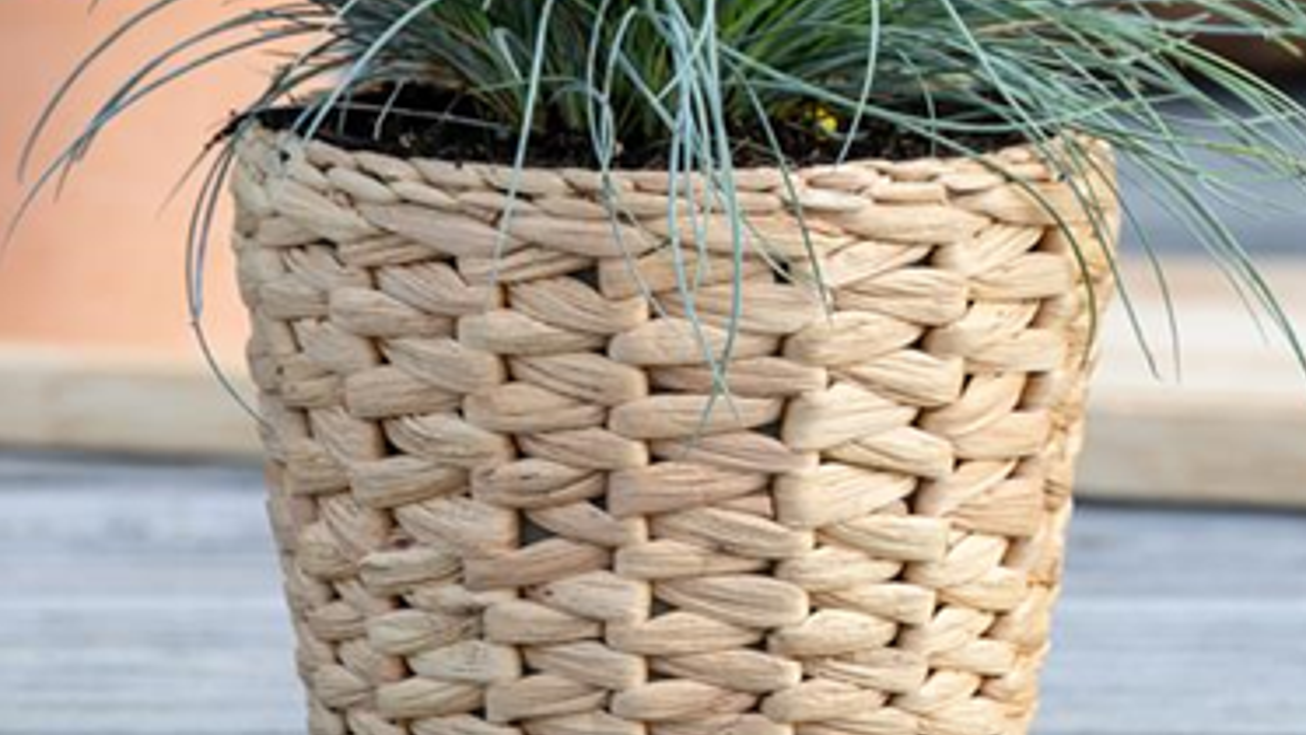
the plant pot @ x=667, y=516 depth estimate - 108.9 centimetres
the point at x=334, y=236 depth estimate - 109.7 centimetres
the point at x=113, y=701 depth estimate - 127.3 centimetres
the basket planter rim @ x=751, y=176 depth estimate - 108.9 centimetres
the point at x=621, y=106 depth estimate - 110.9 centimetres
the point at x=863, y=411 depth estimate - 109.2 centimetres
